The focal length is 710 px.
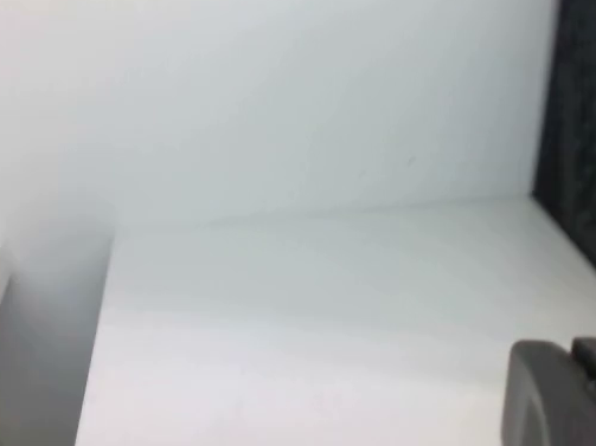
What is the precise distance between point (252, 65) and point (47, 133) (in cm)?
16.7

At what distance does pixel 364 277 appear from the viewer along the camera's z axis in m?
0.556

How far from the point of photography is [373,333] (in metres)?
0.498

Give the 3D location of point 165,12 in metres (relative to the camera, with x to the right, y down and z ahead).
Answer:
(-0.097, -0.154, 0.518)

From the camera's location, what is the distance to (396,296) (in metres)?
0.535

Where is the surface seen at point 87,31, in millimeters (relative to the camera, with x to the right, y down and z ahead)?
(-153, -139, 515)

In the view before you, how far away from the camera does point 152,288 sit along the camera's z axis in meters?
0.542

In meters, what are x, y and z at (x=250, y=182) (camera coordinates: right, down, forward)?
(-0.041, -0.035, 0.609)

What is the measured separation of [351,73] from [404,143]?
0.083 meters

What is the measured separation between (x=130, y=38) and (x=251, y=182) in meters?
0.157

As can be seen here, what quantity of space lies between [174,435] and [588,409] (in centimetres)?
35.9

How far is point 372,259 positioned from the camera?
577 mm

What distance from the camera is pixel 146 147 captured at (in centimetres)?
57.3

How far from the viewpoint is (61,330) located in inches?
25.87

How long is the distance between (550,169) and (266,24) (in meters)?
0.276

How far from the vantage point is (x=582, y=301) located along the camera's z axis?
0.532 meters

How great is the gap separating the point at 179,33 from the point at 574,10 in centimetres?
29.8

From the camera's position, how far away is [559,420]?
87 millimetres
